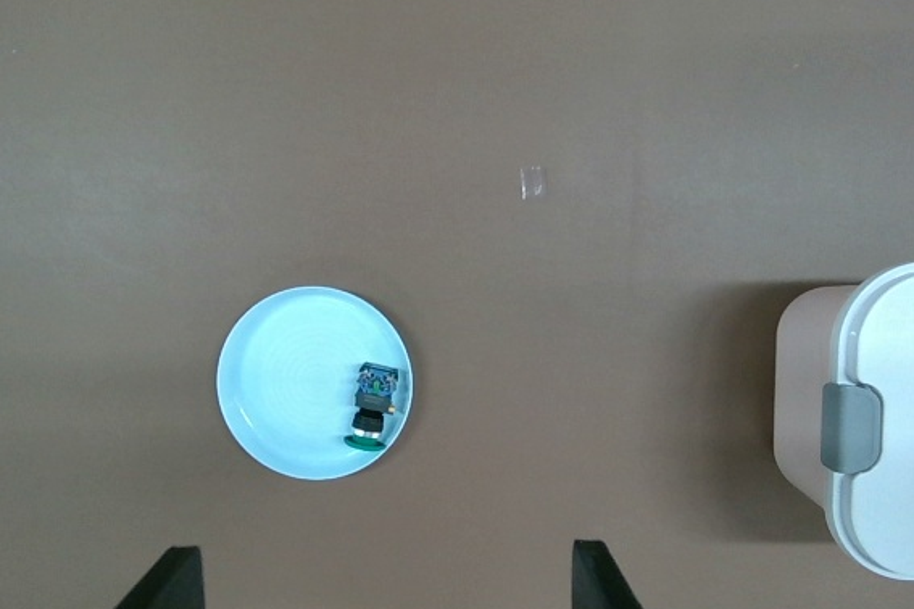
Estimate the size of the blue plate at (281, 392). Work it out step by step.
Physical size ~ 18.5 cm
Edge pixels: (216, 383), (413, 383)
Size in pixels = 413 - 216 = 197 px
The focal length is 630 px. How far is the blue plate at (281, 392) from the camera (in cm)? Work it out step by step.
Depth = focal length * physical size / size in pixels = 630 * 18.5 / 197 = 59.2 cm
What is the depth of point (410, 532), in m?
0.610
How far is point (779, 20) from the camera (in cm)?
56.4
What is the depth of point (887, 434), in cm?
43.9
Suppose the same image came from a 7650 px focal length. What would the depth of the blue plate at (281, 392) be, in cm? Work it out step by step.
Depth = focal length * physical size / size in pixels = 7650 * 18.5 / 197 = 718.4 cm
